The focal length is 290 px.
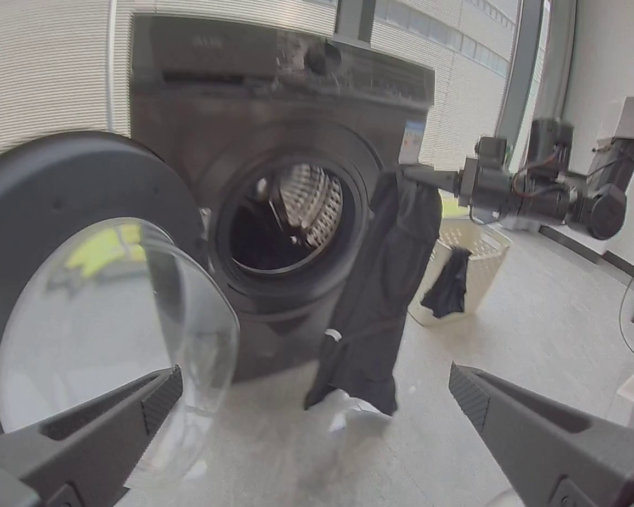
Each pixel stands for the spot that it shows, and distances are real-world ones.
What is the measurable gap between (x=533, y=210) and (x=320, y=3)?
109.2 centimetres

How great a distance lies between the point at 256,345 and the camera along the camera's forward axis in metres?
0.698

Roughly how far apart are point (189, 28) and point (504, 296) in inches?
61.10

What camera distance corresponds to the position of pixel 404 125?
1.806ft

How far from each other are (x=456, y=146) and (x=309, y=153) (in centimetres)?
153.0

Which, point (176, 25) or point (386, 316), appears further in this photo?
point (386, 316)

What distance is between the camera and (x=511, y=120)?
1.675 meters

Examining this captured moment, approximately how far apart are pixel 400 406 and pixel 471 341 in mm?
435

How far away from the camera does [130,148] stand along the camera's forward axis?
0.228 meters

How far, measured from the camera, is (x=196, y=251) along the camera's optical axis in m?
0.413

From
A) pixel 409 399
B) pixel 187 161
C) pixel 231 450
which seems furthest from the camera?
pixel 409 399

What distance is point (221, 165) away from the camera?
1.396 ft

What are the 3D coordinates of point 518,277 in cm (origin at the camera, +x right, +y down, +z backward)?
(115.0, 15.7, -143.9)

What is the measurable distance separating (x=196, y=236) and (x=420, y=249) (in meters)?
0.325

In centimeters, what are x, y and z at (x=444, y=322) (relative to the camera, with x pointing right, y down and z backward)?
(50.0, 27.6, -106.7)

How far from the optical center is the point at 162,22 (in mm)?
268

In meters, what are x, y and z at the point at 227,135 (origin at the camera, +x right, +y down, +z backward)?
(-0.138, -0.180, -0.402)

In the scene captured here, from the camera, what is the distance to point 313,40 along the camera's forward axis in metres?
0.370

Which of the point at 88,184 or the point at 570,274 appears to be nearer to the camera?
the point at 88,184

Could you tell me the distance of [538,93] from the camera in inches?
60.80

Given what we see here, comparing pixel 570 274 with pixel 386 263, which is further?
pixel 570 274

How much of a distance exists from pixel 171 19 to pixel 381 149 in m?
0.442

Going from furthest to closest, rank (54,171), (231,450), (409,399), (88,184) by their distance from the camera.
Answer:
(409,399) > (231,450) > (88,184) > (54,171)
